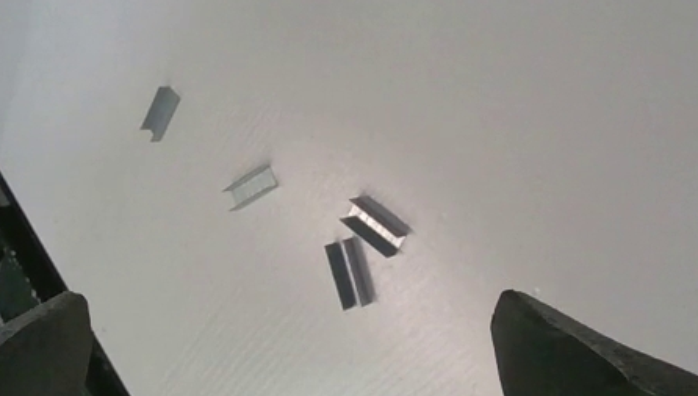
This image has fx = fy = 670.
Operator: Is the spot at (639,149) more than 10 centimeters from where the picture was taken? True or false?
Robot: True
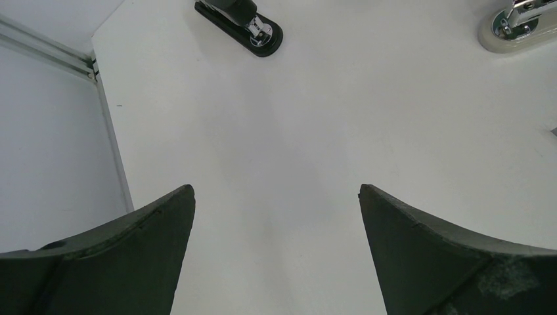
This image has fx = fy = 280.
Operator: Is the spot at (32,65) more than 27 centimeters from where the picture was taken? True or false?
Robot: True
